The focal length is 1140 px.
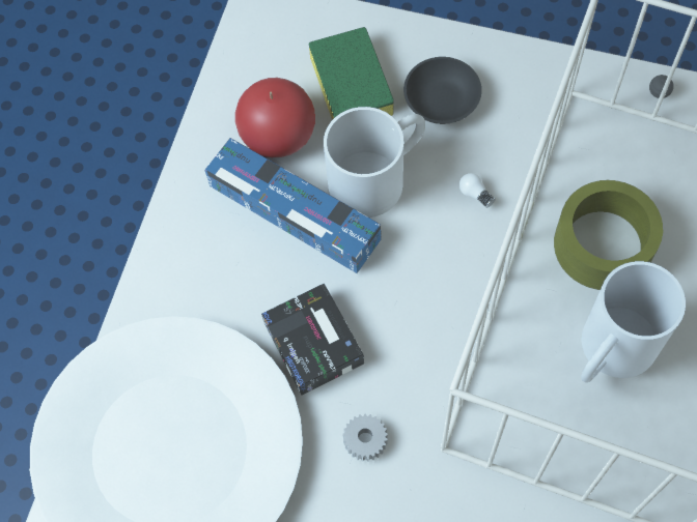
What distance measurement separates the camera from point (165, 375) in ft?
3.68

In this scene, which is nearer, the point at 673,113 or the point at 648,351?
the point at 648,351

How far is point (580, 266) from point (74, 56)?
1.27 meters

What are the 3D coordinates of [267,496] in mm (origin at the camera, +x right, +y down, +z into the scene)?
(-75, 219, 1058)

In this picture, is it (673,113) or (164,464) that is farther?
(673,113)

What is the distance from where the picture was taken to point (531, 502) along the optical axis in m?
1.06

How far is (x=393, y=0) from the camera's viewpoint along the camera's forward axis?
211.5 cm

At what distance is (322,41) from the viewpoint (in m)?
1.24

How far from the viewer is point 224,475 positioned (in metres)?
1.08

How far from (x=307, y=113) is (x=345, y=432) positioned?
329mm

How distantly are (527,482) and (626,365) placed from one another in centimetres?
14.4

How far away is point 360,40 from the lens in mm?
1238

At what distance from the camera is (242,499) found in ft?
3.49

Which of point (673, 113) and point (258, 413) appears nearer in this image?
point (258, 413)

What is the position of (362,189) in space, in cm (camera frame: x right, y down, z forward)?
(1.4, -7.1, 112.6)

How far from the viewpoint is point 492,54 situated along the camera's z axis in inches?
49.65

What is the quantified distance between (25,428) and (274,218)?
836mm

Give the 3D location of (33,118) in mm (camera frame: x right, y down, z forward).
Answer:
(-563, -255, 2039)

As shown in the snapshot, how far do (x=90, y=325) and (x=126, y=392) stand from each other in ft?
2.59

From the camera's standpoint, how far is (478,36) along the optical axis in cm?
127.1

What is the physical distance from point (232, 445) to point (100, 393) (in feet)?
0.46
